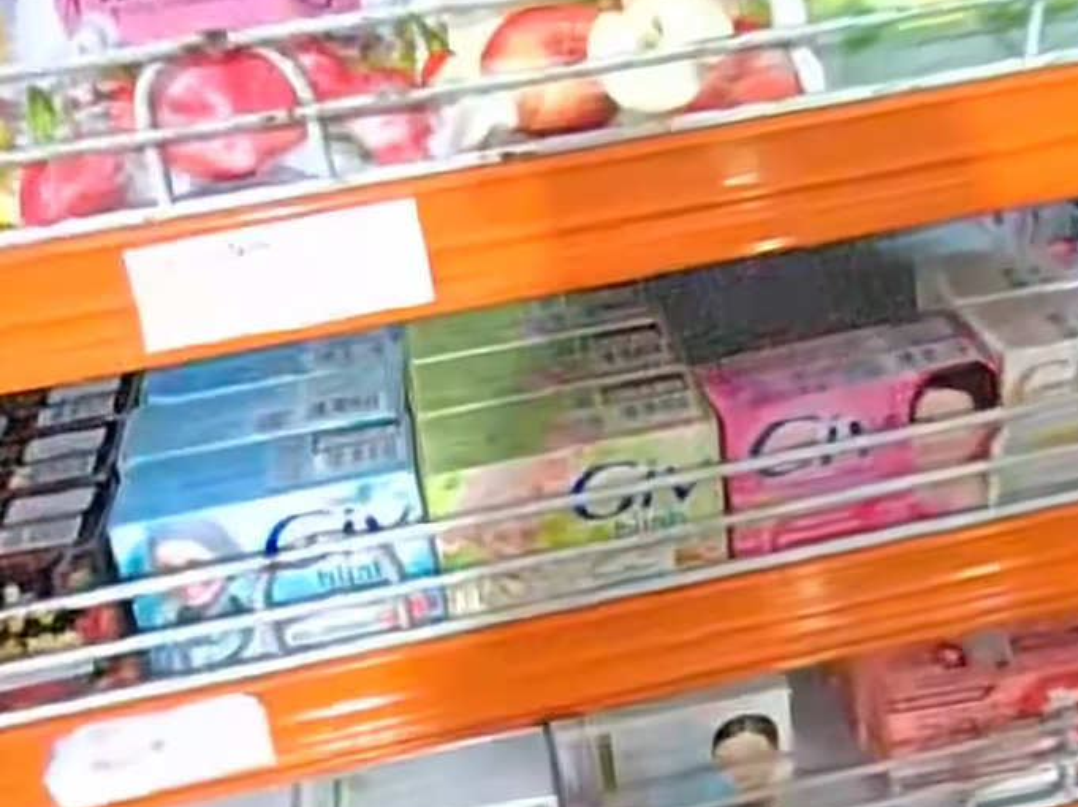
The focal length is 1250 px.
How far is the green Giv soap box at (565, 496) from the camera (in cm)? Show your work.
Edges: (426, 514), (719, 457)
Actual size ~ 9.5 cm
Size in pixels = sqrt((719 - 426)**2 + (514 - 457)**2) = 298 px
Distance = focal length * actual size / size in pixels = 1250 * 9.5 / 298 = 39.8 cm
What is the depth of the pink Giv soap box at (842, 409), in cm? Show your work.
Edges: (722, 457), (1000, 399)
Actual size ~ 9.3 cm
Size in pixels = sqrt((1000 - 722)**2 + (457 - 399)**2) = 284 px
Distance = focal length * actual size / size in pixels = 1250 * 9.3 / 284 = 40.9 cm
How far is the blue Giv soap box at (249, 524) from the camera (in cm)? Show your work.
Edges: (116, 570), (422, 506)
Actual size ~ 9.7 cm
Size in pixels = sqrt((422 - 116)**2 + (570 - 506)**2) = 313 px
Distance = focal length * actual size / size in pixels = 1250 * 9.7 / 313 = 38.7 cm
